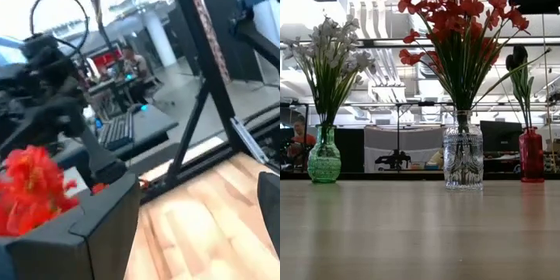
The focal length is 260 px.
> Tell me whether the jaws would still fall short of the red flowers located at (13,192) once pushed 5.6cm along their axis.
yes
> From the end effector's own viewpoint, up or down to point at the red flowers located at (13,192)? Use a full sentence.
Per the wrist feed, pointing the jaws at the red flowers located at (13,192) needs a move down.
> Compared with the jaws, is the red flowers located at (13,192) on the left or the right? Use a full sentence.
In the photo, the red flowers located at (13,192) is found to the left of the gripper.
